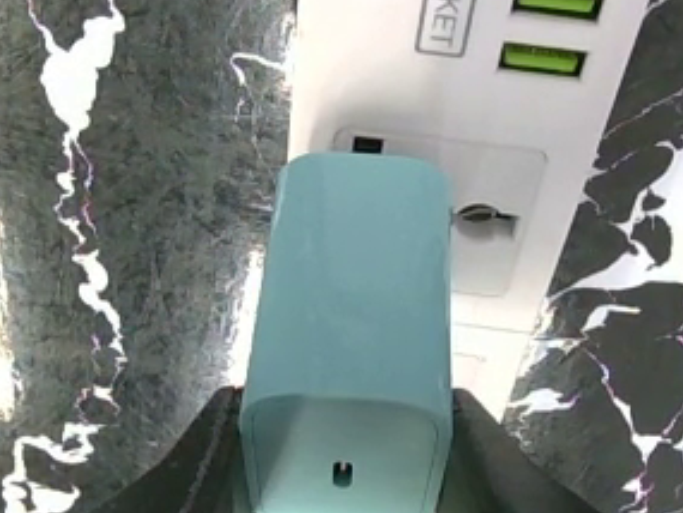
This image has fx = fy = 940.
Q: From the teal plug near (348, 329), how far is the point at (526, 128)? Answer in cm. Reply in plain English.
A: Going straight from the teal plug near (348, 329) to the point at (526, 128) covers 4.6 centimeters.
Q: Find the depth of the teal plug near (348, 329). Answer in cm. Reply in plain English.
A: The distance between the lens and the teal plug near (348, 329) is 12.5 centimeters.
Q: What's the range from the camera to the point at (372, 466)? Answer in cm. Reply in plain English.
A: Looking through the camera, the point at (372, 466) is about 12.7 centimeters away.
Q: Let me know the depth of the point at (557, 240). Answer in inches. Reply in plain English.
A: The estimated depth of the point at (557, 240) from the camera is 6.4 inches.
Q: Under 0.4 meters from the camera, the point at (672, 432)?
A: yes
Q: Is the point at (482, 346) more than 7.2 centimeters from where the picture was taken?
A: yes
